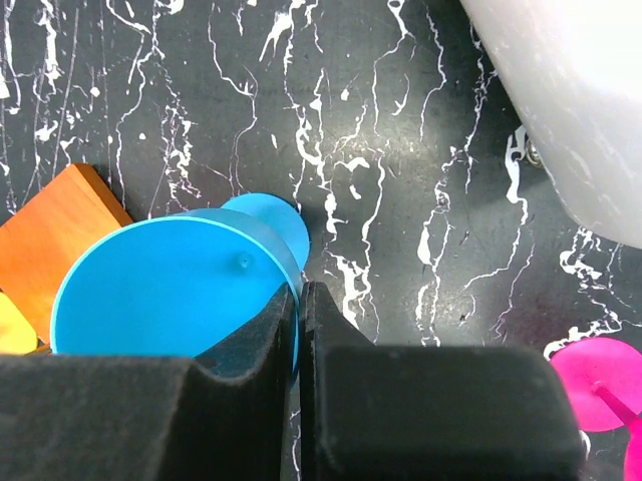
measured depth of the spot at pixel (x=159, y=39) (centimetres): 28.1
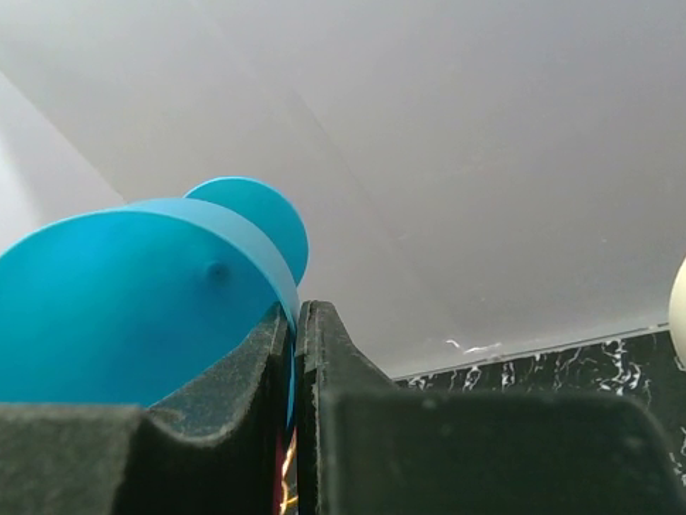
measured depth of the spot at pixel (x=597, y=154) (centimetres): 62.6
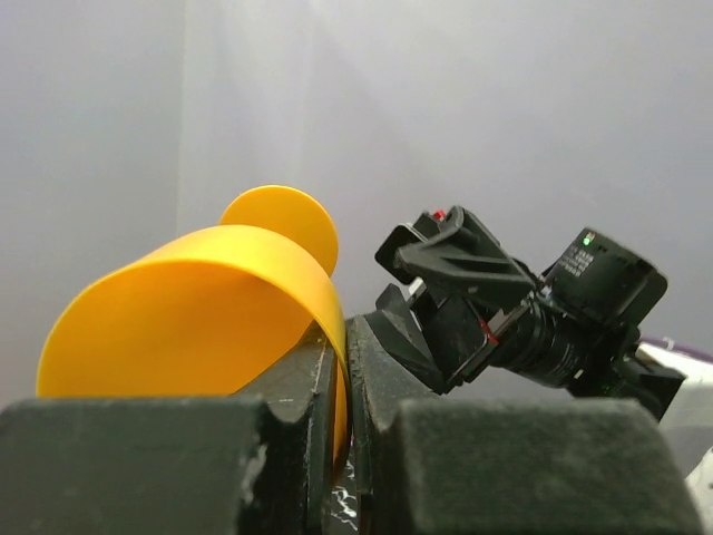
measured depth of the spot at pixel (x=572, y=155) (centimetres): 59.1
